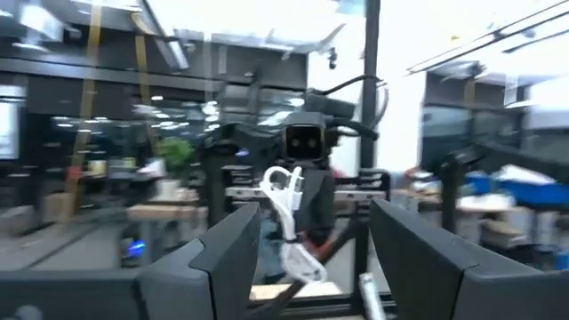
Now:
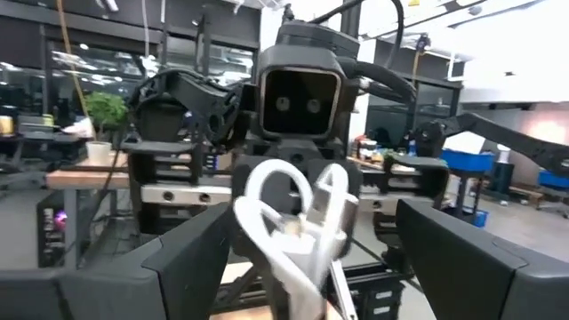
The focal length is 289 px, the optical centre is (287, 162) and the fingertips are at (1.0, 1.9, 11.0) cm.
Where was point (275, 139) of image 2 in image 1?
[292, 161]
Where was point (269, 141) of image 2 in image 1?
[290, 163]
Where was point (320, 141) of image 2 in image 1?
[316, 162]
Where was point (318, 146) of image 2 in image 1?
[314, 164]
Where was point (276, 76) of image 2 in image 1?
[290, 129]
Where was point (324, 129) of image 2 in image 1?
[319, 155]
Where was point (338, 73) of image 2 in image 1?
[321, 126]
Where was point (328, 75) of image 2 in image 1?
[316, 127]
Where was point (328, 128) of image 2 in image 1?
[321, 155]
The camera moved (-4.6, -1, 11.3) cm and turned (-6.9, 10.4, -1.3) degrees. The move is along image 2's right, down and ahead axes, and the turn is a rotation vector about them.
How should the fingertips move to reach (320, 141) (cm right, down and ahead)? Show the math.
Match in image 1: (316, 162)
Lens distortion: small
Corrected for the turn = (316, 162) rotated by (6.9, -10.4, 1.3) degrees = (264, 127)
Disparity in x = 264 - 320 = -56 px
Pixels from centre = 264 - 287 = -23 px
Depth = (focal length * move right - pixels from centre * move ahead) / disparity = (289 * (-4.6) - (-23) * 11.3) / (-56) = (-1329.4 - (-259.9)) / (-56) = -1069.5 / (-56) = 19.1 cm
Right of the camera = (x - centre x) * depth / focal length = (320 - 287) * 19.1 / 289 = 2.2 cm
Down from the camera = (y - centre y) * depth / focal length = (141 - 162) * 19.1 / 289 = -1.4 cm
Offset = (right, down, depth) - fingertips = (2.2, -1.4, 19.1) - (1.0, 1.9, 11.0) = (1.2, -3.3, 8.1) cm
If I closed now, would that point be between the fingertips? no
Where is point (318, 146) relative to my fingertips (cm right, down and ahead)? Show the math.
Match in image 1: (314, 164)
Lens distortion: small
Corrected for the turn = (314, 164) rotated by (6.9, -10.4, 1.3) degrees = (262, 129)
Disparity in x = 262 - 318 = -56 px
Pixels from centre = 262 - 287 = -25 px
Depth = (focal length * move right - pixels from centre * move ahead) / disparity = (289 * (-4.6) - (-25) * 11.3) / (-56) = (-1329.4 - (-282.5)) / (-56) = -1046.9 / (-56) = 18.7 cm
Right of the camera = (x - centre x) * depth / focal length = (318 - 287) * 18.7 / 289 = 2.0 cm
Down from the camera = (y - centre y) * depth / focal length = (146 - 162) * 18.7 / 289 = -1.0 cm
Offset = (right, down, depth) - fingertips = (2.0, -1.0, 18.7) - (1.0, 1.9, 11.0) = (1.0, -2.9, 7.7) cm
If I closed now, would that point be between the fingertips? no
